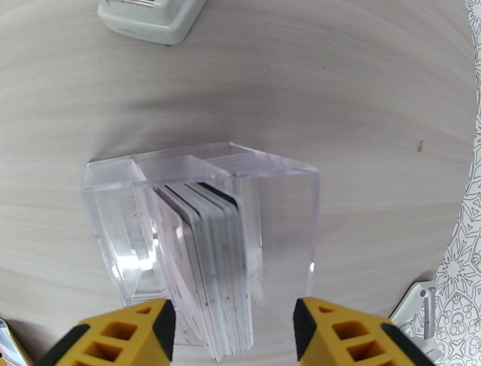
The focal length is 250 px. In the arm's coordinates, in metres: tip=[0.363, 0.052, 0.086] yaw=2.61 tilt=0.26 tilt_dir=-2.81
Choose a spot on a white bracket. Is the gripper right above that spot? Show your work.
White bracket: pixel (164, 21)
Where the gripper would land: (242, 303)
Error right in the picture: about -0.029 m
Error up in the picture: about 0.119 m
Picture right, in the arm's axes = (cos(yaw), sin(yaw)) = (cos(2.61), sin(2.61)) = (-0.862, 0.507)
Picture up, in the arm's axes = (-sin(yaw), cos(yaw)) = (-0.507, -0.862)
Move = error right * picture right + error up * picture up = -0.029 * (-0.862, 0.507) + 0.119 * (-0.507, -0.862) = (-0.035, -0.117) m
Target = tip + move = (0.363, 0.052) + (-0.035, -0.117) = (0.328, -0.065) m
Distance to move = sqrt((-0.035)^2 + (-0.117)^2) = 0.122 m
Lined up (within 0.02 m)? 0.122 >= 0.02, so no
